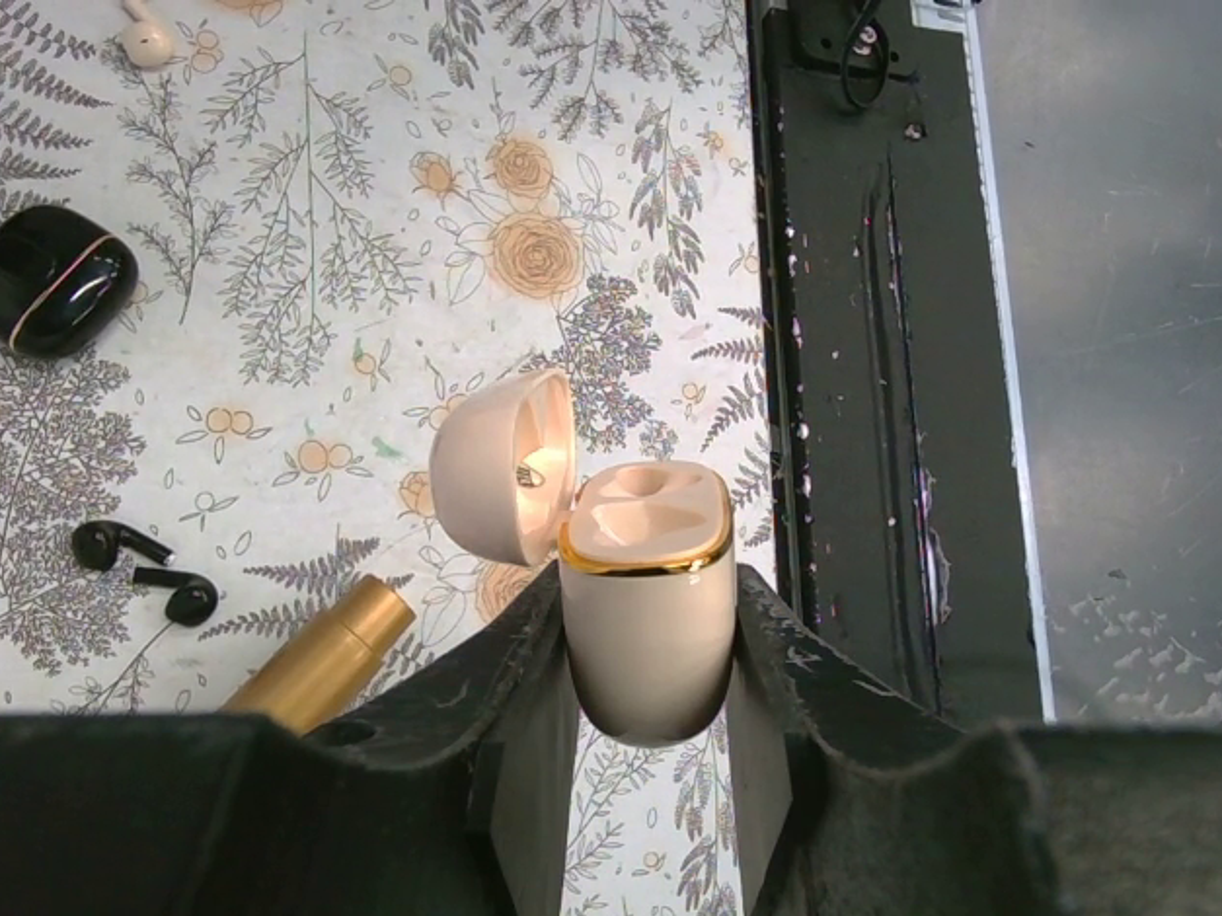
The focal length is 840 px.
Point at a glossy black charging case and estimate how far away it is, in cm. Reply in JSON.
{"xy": [49, 277], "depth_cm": 28.8}
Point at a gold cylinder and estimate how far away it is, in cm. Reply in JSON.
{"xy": [318, 671], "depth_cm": 29.1}
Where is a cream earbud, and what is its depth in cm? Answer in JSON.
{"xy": [147, 38], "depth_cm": 33.2}
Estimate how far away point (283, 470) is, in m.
0.323
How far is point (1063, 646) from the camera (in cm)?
41.9
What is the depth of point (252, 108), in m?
0.343
